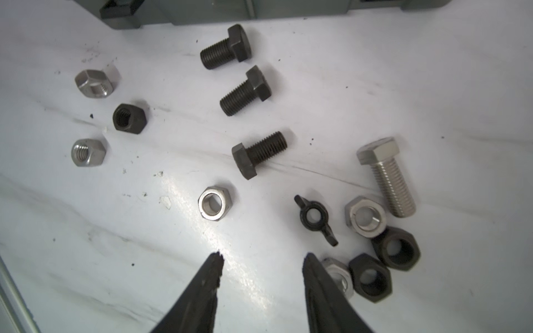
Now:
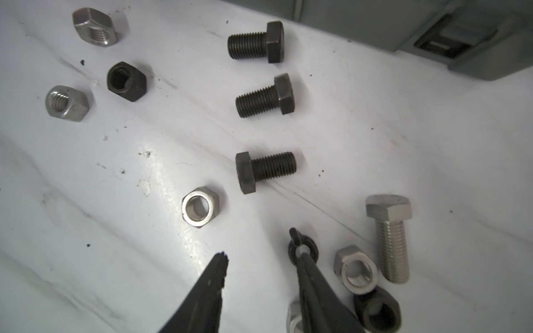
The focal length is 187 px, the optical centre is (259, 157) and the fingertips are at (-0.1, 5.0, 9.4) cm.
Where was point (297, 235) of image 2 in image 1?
[302, 201]
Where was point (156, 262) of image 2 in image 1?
[191, 263]
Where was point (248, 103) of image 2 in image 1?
[231, 102]
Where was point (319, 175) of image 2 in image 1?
[310, 144]
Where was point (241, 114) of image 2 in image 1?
[227, 113]
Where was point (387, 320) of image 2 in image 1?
[407, 253]
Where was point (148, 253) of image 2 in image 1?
[182, 257]
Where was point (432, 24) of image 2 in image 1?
out of view
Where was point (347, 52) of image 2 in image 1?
[306, 28]
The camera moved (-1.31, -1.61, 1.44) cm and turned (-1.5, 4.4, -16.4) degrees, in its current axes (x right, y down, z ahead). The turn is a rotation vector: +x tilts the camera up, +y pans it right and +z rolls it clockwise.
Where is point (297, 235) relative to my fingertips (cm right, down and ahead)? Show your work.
Match in image 1: (302, 201)
Lens distortion: small
Without the rotation = (302, 201) rotated by (1.5, -4.4, 16.4) degrees = (274, 204)
Shift in y = 204 - 235 = -31 px
Pixels from centre = 204 - 157 = 47 px
Depth = (focal length * move down - pixels from centre * move ahead) / shift = (187 * (-1.61) - 47 * 1.44) / (-31) = (-301.07 - 67.68) / (-31) = -368.75 / (-31) = 11.9 cm
Right of the camera: about 2.4 cm
Down from the camera: about 4.7 cm
Offset = (right, down, depth) - fingertips = (2.4, 4.7, 11.9) - (-0.1, 5.0, 9.4) = (2.5, -0.3, 2.5) cm
Is that point where the fingertips would close? no
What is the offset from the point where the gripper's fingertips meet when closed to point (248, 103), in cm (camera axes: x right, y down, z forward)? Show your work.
Match in image 1: (231, 102)
Lens distortion: small
Without the rotation = (231, 102) rotated by (1.5, -4.4, 16.4) degrees = (234, 88)
Shift in y = 88 - 103 = -15 px
Pixels from centre = 88 - 157 = -69 px
Depth = (focal length * move down - pixels from centre * move ahead) / shift = (187 * (-1.61) - (-69) * 1.44) / (-15) = (-301.07 - (-99.36)) / (-15) = -201.71 / (-15) = 13.4 cm
Right of the camera: about -0.8 cm
Down from the camera: about -3.6 cm
Offset = (right, down, depth) - fingertips = (-0.8, -3.6, 13.4) - (-0.1, 5.0, 9.4) = (-0.7, -8.6, 4.0) cm
Is that point where the fingertips would close? no
